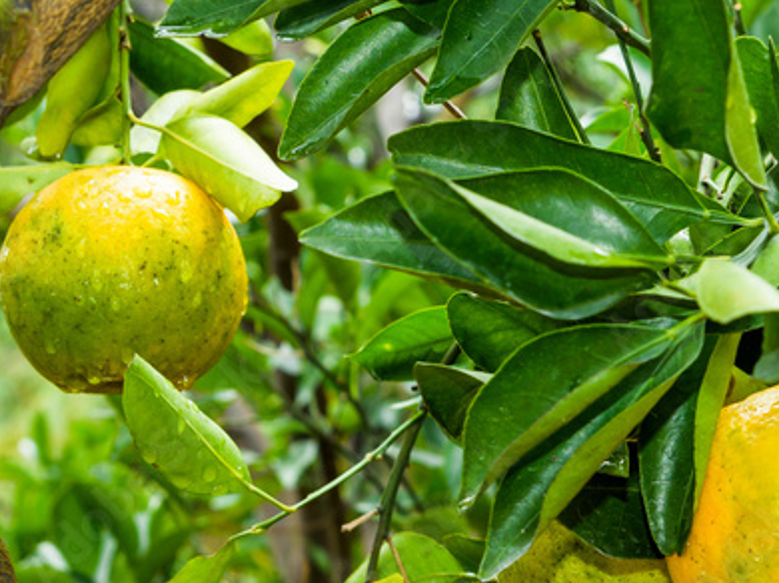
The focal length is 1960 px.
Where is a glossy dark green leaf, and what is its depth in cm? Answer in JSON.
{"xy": [550, 152], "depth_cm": 44.4}
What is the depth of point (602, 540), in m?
0.470
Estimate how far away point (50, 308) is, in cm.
49.8
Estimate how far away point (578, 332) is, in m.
0.418
